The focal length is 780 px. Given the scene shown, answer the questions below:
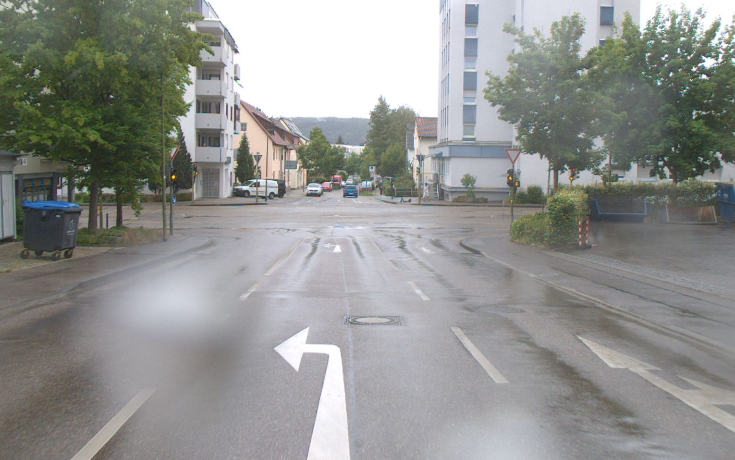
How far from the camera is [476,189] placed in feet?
225

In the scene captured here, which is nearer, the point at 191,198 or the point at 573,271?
the point at 573,271

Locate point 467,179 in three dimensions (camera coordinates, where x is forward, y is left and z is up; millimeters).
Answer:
(64326, -8289, 4047)

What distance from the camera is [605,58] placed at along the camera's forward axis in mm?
31410

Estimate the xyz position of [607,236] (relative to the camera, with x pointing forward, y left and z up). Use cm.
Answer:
(2562, -793, -20)

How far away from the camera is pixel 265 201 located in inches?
2606

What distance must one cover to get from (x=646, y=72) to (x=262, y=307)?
31.2m

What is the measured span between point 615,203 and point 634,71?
639 centimetres

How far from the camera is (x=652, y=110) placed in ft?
122

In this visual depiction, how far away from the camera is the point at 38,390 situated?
632 cm

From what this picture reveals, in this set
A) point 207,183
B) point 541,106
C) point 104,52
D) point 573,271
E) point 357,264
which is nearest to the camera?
point 573,271

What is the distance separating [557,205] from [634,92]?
16619mm

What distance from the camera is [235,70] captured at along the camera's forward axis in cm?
7838

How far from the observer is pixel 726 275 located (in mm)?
15750

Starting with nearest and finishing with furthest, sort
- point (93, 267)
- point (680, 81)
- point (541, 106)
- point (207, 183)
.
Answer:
point (93, 267), point (541, 106), point (680, 81), point (207, 183)

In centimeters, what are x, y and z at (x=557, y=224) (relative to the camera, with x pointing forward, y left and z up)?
(2394, -585, 16)

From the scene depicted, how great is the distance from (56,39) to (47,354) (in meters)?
18.6

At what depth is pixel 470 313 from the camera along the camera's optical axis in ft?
36.3

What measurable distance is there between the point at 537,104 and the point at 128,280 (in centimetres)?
2180

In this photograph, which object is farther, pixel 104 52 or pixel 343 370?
pixel 104 52

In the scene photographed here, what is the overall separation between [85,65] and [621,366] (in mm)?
18637

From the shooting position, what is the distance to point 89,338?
28.1 feet
